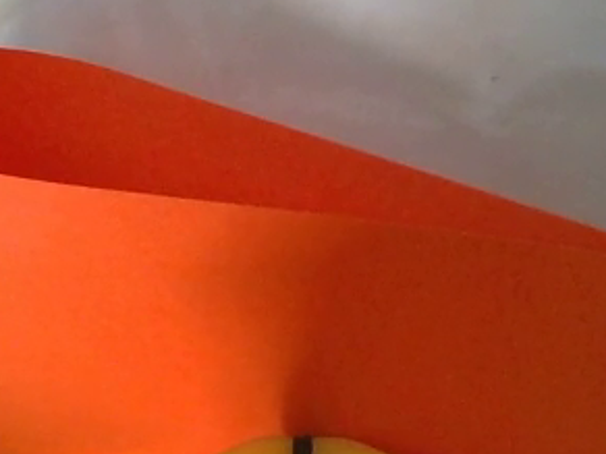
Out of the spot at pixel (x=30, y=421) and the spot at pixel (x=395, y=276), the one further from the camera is the spot at pixel (x=30, y=421).
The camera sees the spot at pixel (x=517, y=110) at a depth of 7.7cm.
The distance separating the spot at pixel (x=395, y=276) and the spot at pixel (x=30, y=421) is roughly 5.9cm.
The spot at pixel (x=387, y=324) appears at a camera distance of 8.3cm.
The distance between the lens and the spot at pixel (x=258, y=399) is 9.2cm.
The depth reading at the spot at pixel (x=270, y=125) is 9.1cm.
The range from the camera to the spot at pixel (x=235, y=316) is 8.9cm.
